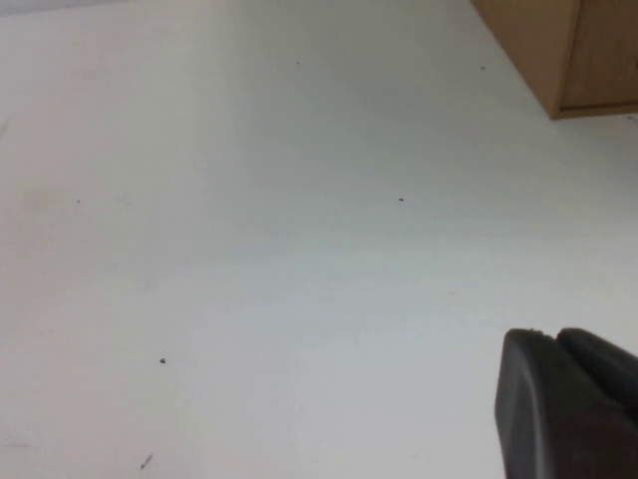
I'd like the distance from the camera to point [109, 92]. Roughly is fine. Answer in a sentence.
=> Relative to the camera, point [109, 92] sits at a depth of 447 millimeters.
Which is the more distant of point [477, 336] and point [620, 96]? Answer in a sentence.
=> Between point [477, 336] and point [620, 96], the one lying at greater depth is point [620, 96].
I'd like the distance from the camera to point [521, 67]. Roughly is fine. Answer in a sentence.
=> Along the camera's viewing axis, point [521, 67] is 401 millimeters out.
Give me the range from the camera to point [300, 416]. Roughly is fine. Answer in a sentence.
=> From where the picture was taken, point [300, 416] is about 249 millimeters away.
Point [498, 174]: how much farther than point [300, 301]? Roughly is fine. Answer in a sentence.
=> The camera's distance to point [498, 174] is greater than its distance to point [300, 301] by 51 millimeters.
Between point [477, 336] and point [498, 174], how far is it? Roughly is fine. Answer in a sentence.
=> The straight-line distance between point [498, 174] and point [477, 336] is 114 millimeters.
